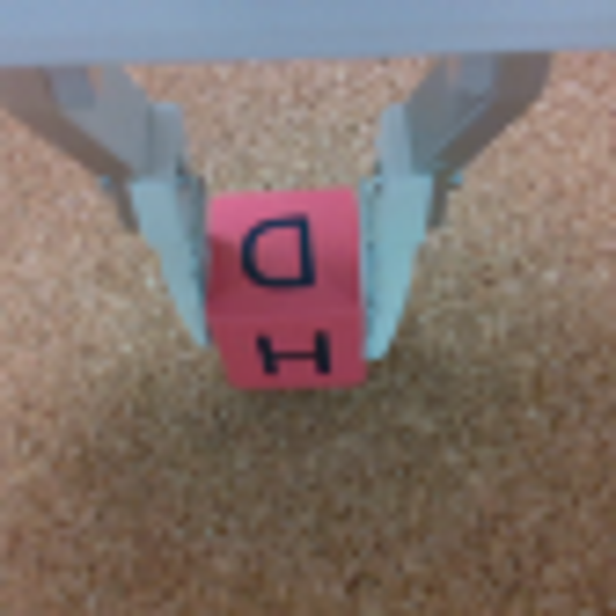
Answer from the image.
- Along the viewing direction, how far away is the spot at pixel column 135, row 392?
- Around 19.9 centimetres
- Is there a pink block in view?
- Yep
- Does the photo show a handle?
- Nope
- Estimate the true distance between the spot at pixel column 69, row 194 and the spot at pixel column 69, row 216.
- Around 0.9 centimetres
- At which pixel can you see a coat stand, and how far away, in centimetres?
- I can't find the coat stand in this picture.
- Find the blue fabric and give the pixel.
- I don't see the blue fabric anywhere in the frame.
